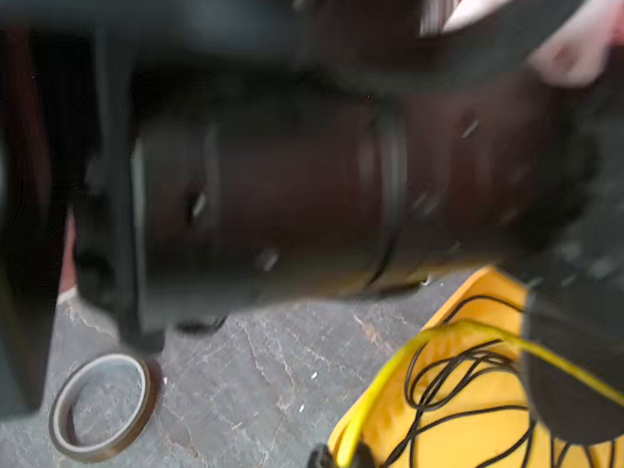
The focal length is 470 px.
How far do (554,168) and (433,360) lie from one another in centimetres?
31.1

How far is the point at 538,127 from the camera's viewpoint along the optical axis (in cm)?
10.8

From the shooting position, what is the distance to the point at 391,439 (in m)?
0.38

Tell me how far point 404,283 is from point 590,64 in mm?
65

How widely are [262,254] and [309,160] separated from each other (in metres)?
0.02

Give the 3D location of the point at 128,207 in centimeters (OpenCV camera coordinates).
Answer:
(-2.9, -0.4, 7.7)

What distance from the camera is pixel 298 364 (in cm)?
44.5

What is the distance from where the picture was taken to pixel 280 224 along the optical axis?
0.08m

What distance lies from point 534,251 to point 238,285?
8.3 cm

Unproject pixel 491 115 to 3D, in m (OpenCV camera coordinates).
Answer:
(0.040, -0.025, 0.102)

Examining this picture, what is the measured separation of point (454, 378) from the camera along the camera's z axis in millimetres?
401

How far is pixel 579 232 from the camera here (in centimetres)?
11.8

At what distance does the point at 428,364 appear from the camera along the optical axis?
15.56 inches

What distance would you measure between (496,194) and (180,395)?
40.9cm

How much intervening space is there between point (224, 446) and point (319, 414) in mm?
85

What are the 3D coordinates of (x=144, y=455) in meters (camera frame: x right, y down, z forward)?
(-0.144, 0.178, 0.422)

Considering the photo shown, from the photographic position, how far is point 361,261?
0.314ft

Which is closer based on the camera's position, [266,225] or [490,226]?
[266,225]

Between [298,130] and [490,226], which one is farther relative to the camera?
[490,226]

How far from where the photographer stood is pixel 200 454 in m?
0.41
